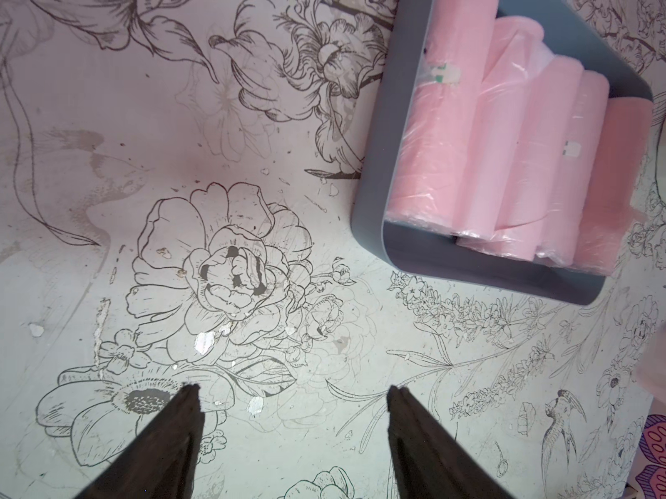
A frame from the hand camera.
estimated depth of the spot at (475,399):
30.2 centimetres.
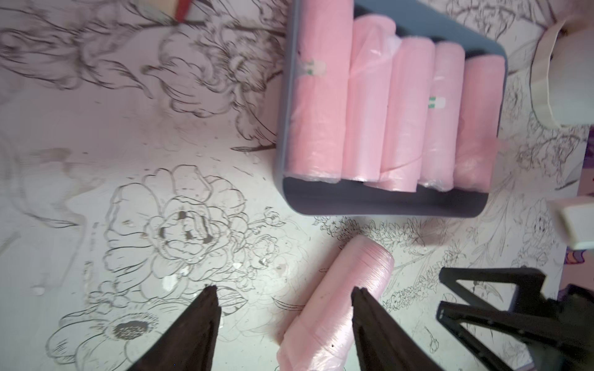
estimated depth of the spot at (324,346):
18.1 centimetres.
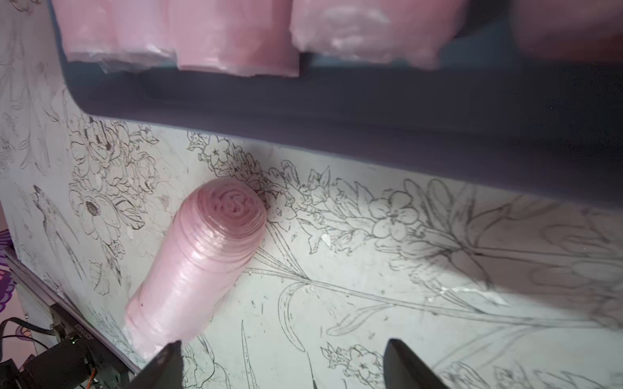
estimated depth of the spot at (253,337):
19.2 centimetres.
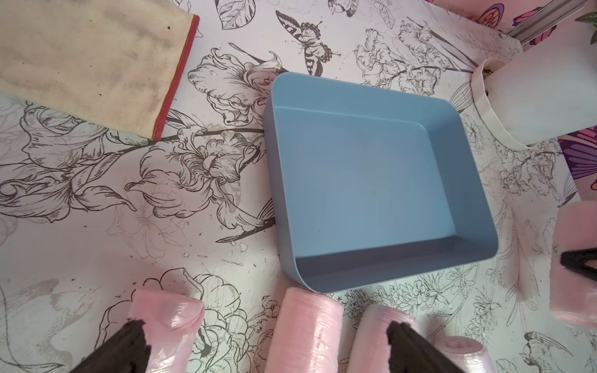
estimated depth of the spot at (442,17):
49.1 centimetres.
